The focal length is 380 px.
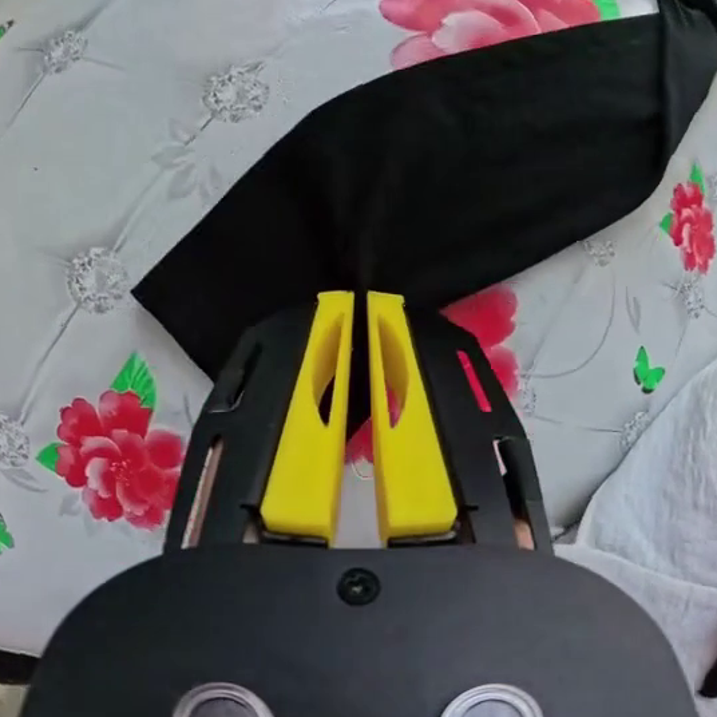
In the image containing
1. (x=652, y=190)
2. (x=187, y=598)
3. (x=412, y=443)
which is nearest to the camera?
(x=187, y=598)

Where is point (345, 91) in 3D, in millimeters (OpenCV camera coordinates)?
(-8, -147, 175)

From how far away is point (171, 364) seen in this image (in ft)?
0.61

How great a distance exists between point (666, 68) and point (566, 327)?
0.28 metres

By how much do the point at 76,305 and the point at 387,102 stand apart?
209mm

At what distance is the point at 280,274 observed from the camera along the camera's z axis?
7.69 inches

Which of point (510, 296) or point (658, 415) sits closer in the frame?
point (510, 296)

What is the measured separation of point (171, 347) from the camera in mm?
186

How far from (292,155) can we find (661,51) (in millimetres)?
361

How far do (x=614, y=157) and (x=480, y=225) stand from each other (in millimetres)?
134

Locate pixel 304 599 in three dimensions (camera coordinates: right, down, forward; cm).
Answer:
(-0.8, 3.6, 5.1)

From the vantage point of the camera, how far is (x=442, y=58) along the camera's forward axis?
177 millimetres

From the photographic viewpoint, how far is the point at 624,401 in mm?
243

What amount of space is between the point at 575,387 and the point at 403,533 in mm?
216

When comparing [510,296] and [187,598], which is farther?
[510,296]

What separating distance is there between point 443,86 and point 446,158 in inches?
1.90

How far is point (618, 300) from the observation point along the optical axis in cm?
23.0

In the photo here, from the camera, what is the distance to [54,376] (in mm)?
176

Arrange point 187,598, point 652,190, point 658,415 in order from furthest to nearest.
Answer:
point 658,415 > point 652,190 > point 187,598

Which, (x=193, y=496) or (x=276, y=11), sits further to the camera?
(x=276, y=11)

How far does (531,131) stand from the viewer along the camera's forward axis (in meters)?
0.19

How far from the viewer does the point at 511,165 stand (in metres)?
0.20

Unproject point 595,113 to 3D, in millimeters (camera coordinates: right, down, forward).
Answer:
(172, -168, 198)
